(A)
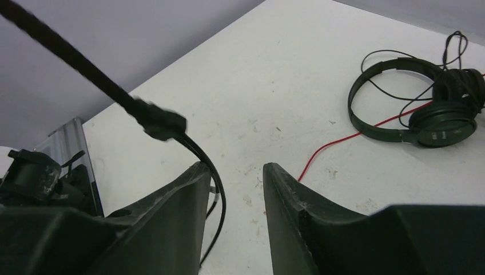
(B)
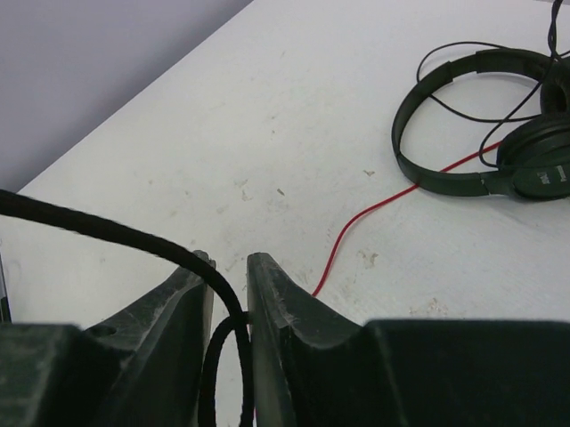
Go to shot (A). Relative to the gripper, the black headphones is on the right.
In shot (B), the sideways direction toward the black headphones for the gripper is right.
